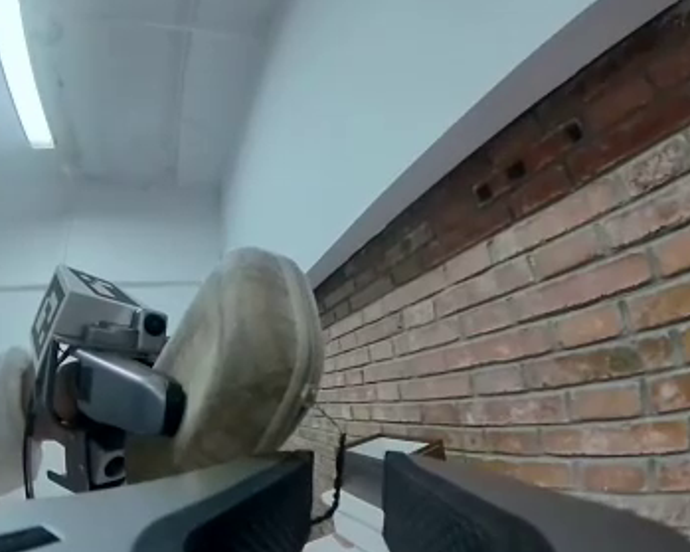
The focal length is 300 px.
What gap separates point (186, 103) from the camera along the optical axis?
1868mm

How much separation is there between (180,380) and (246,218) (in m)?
1.710

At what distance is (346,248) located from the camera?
836 mm

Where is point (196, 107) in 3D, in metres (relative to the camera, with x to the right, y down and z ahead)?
(-1.056, -1.217, 1.927)

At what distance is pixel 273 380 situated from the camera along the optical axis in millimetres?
99

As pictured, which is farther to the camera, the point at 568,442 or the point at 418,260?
the point at 418,260

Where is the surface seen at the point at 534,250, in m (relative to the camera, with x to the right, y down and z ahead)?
(0.315, -0.049, 0.449)

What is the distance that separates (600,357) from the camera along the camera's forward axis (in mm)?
341

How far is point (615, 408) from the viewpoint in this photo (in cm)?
30.7

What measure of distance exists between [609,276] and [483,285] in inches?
9.03

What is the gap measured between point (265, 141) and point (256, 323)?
59.06 inches

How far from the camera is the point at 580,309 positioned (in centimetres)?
37.6

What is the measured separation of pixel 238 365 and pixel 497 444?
0.575 meters

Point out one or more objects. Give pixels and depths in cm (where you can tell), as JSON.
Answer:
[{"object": "thin dark strand", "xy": [339, 469]}, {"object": "case", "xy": [240, 361], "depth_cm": 9.6}]

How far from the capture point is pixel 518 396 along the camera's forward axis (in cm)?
45.1

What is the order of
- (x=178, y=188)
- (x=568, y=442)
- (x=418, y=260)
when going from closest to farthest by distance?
(x=568, y=442), (x=418, y=260), (x=178, y=188)

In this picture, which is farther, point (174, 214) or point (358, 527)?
point (174, 214)

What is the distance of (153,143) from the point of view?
2.105 m
